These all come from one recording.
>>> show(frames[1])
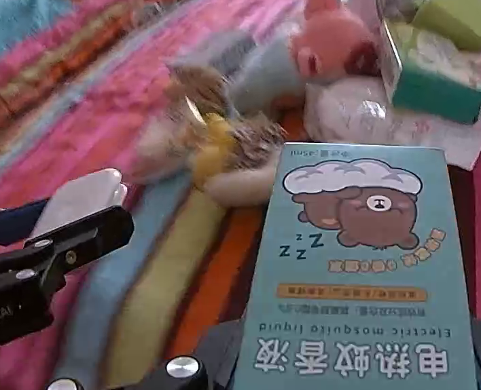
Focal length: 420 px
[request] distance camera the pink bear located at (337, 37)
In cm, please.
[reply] 25.5 cm
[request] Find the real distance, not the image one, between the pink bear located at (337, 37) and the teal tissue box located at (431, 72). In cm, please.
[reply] 7.7 cm
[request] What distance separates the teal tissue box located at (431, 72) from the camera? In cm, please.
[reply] 20.0 cm
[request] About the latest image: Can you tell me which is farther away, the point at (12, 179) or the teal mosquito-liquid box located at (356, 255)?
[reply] the point at (12, 179)
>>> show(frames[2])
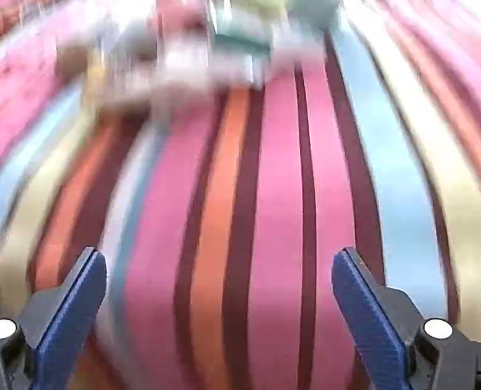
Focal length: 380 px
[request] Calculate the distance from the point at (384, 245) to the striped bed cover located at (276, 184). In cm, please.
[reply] 7.2 cm
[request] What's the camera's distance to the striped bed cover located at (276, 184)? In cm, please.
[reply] 22.2 cm
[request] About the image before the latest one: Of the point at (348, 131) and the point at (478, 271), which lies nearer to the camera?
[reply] the point at (478, 271)
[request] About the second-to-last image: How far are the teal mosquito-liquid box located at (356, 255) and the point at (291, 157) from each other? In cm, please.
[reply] 3.9 cm
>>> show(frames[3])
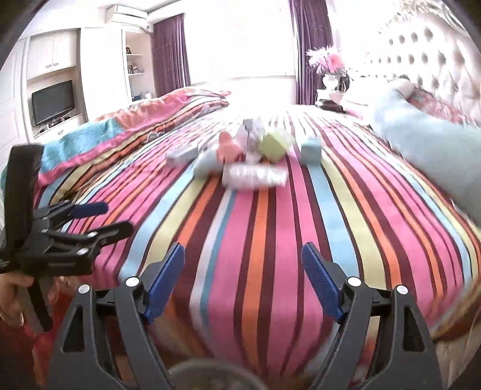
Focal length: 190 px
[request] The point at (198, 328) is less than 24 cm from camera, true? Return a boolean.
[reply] true
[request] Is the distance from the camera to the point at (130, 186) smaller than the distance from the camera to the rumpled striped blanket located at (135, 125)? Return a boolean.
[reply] true
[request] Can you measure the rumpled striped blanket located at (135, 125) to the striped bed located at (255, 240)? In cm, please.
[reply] 72.9 cm
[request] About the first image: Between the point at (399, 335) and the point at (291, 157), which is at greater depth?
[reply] the point at (291, 157)
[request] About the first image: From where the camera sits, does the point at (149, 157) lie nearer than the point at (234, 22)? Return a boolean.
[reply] true
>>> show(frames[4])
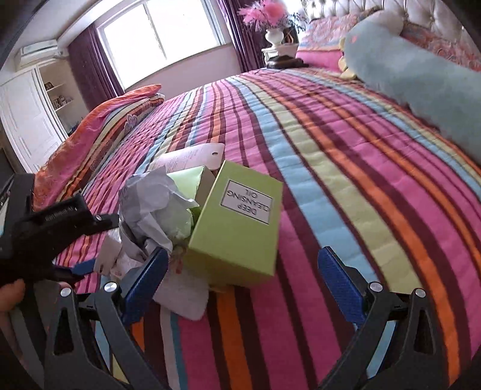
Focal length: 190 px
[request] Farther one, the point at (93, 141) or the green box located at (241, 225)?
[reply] the point at (93, 141)
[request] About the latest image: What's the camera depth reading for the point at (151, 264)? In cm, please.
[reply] 8.4 cm
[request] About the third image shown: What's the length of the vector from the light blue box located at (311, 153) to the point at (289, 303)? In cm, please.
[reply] 30.3 cm
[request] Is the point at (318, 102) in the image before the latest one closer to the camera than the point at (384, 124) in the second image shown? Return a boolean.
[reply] false
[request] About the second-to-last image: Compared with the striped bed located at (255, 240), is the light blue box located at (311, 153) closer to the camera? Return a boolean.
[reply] false
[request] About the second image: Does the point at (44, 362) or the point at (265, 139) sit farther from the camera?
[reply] the point at (265, 139)
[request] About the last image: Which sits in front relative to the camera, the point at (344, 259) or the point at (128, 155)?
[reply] the point at (344, 259)
